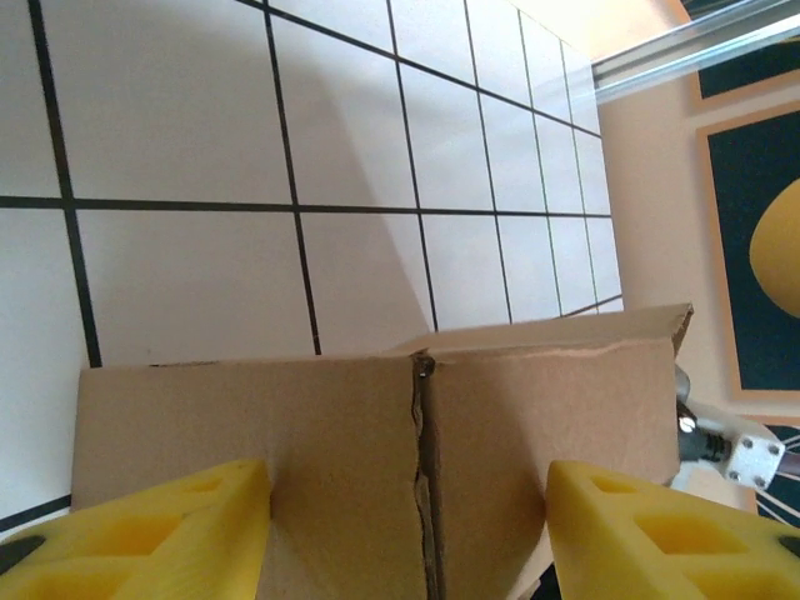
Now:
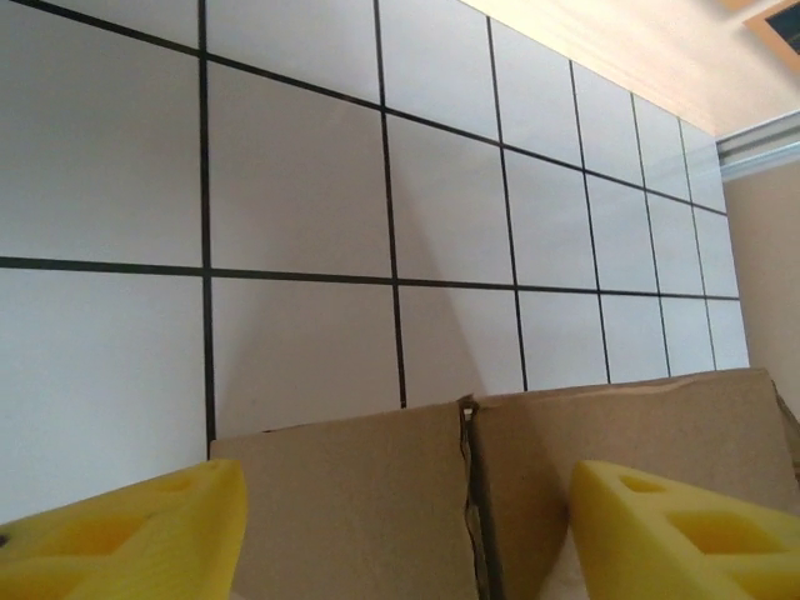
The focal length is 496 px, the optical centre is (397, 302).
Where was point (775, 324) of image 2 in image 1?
[639, 238]
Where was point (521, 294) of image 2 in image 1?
[425, 217]
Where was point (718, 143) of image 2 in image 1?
[593, 65]
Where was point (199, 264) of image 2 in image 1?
[57, 194]
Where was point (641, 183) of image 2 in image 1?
[529, 103]
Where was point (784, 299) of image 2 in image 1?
[646, 215]
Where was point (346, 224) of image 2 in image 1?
[236, 144]
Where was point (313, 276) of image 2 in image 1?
[203, 205]
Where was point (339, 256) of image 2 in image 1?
[231, 181]
